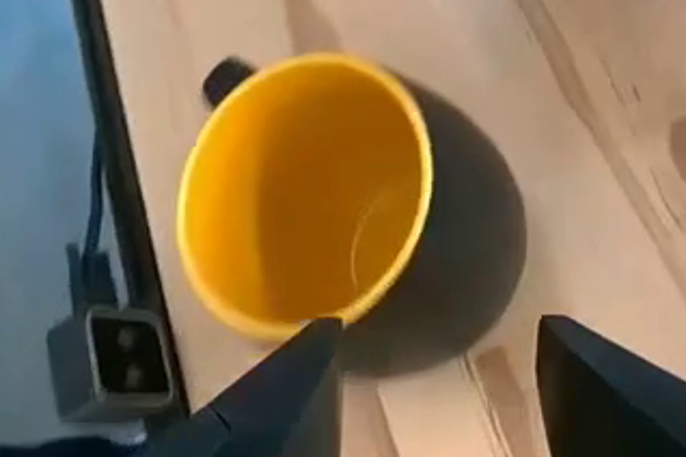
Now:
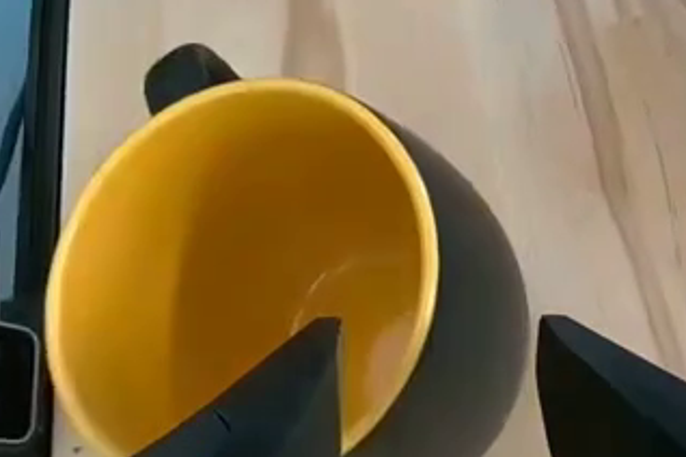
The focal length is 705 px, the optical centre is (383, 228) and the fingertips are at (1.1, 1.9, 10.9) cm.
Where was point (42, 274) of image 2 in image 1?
[149, 269]
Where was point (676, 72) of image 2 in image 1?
out of view
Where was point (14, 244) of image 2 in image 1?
[119, 259]
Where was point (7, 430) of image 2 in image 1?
[155, 389]
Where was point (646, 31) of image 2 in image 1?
out of view
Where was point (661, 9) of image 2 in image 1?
out of view
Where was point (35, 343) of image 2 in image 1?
[157, 327]
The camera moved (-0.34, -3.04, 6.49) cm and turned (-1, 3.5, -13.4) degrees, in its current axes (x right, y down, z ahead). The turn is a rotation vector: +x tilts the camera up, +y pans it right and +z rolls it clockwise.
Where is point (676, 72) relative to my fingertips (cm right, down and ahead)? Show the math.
Same point in image 1: out of view, so can't triangulate
Estimated depth ≈ 24.1 cm
Right of the camera = (x − centre x) × depth ÷ focal length = (676 − 383) × 24.1 ÷ 705 = 10.0 cm
Down from the camera = (y − centre y) × depth ÷ focal length = (72 − 228) × 24.1 ÷ 705 = -5.3 cm
Offset = (right, down, depth) − fingertips = (10.0, -5.3, 24.1) − (1.1, 1.9, 10.9) = (8.9, -7.2, 13.2) cm
Between the fingers? no
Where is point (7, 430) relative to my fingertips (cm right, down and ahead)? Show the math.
Same point in image 1: (155, 389)
Lens distortion: small
Without the rotation = (155, 389) rotated by (1, -3.5, 13.4) degrees = (77, 316)
Parallax in y = 316 − 430 = -114 px
Pixels from centre = 316 − 228 = 88 px
Depth = (focal length × move down − pixels from centre × move ahead) ÷ parallax = (705 × (-3.04) − 88 × 6.49) ÷ (-114) = (-2143.2 − 571.12) ÷ (-114) = -2714.32 ÷ (-114) = 23.8 cm
Right of the camera = (x − centre x) × depth ÷ focal length = (7 − 383) × 23.8 ÷ 705 = -12.7 cm
Down from the camera = (y − centre y) × depth ÷ focal length = (430 − 228) × 23.8 ÷ 705 = 6.8 cm
Offset = (right, down, depth) − fingertips = (-12.7, 6.8, 23.8) − (1.1, 1.9, 10.9) = (-13.8, 4.9, 12.9) cm
Between the fingers? no
